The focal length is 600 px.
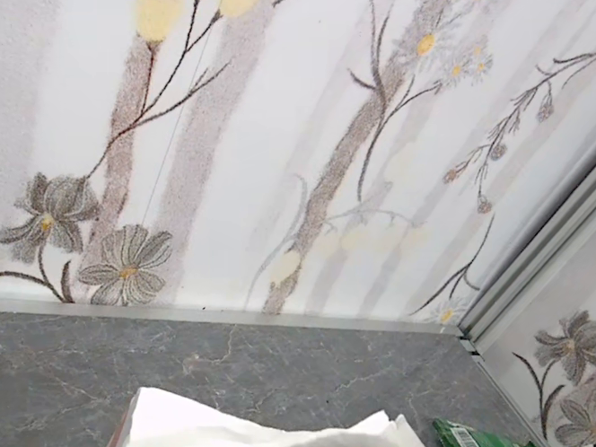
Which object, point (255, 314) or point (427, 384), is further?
point (427, 384)

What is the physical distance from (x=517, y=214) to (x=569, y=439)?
0.299 metres

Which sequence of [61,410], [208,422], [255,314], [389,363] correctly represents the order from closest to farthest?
[208,422], [61,410], [255,314], [389,363]

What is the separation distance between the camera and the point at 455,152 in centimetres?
78.8

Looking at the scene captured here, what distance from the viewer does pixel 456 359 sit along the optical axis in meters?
0.889

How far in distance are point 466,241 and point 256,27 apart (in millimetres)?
471

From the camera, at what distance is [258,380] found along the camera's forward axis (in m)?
0.638

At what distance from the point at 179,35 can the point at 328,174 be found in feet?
0.798

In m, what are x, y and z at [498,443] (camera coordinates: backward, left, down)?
(-0.716, -0.222, 0.238)

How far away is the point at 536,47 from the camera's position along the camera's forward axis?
0.749 meters

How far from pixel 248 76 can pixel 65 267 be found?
0.819ft

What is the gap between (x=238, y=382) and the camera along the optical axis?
62.0 cm

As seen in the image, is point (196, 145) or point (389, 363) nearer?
point (196, 145)

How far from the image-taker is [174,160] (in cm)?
59.2

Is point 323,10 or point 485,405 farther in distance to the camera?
point 485,405

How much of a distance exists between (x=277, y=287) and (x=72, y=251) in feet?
0.902

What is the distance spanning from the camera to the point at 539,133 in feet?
2.758

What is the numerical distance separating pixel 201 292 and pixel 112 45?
11.63 inches

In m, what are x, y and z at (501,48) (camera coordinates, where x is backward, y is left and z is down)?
(-0.726, -0.202, -0.164)

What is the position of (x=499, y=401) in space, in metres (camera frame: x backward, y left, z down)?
(-0.852, -0.261, 0.228)

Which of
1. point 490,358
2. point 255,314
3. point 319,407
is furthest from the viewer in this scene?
point 490,358

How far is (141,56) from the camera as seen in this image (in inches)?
20.46

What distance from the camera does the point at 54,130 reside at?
0.511 m
